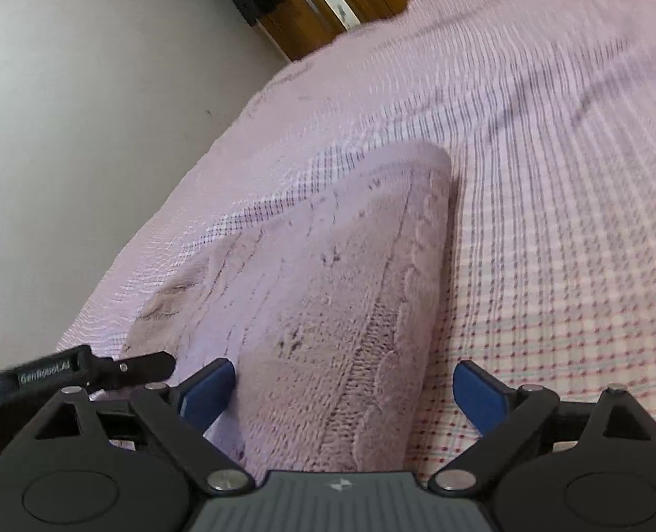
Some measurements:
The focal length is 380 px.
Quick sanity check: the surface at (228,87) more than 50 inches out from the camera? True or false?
true
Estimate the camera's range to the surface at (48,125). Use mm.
approximately 1436 millimetres
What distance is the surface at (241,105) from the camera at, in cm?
approximately 254.8 centimetres
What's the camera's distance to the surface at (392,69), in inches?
approximately 23.0 inches
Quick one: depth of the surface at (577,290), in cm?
approximately 15.3 centimetres
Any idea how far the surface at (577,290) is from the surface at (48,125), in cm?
approximately 210.0 centimetres
